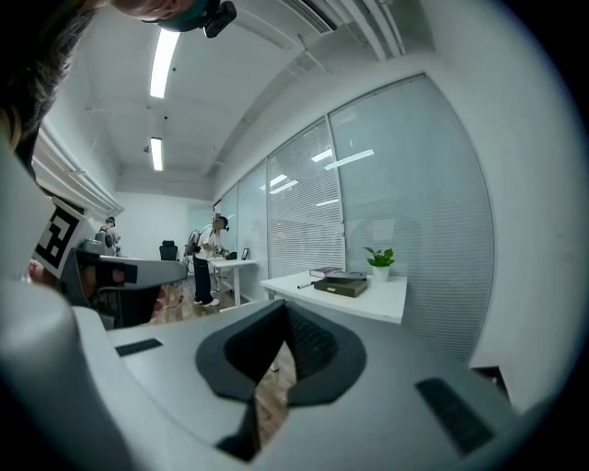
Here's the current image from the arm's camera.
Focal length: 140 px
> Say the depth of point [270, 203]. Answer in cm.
188.3 centimeters or so.
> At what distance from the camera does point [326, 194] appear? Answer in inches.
Looks like 49.3 inches.
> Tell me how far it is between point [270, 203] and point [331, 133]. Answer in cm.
The distance is about 114.8 centimeters.
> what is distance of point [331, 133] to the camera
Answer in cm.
Around 119.9 centimeters.
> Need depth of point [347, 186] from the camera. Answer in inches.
Around 43.6 inches.
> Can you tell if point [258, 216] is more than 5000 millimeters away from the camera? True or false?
false
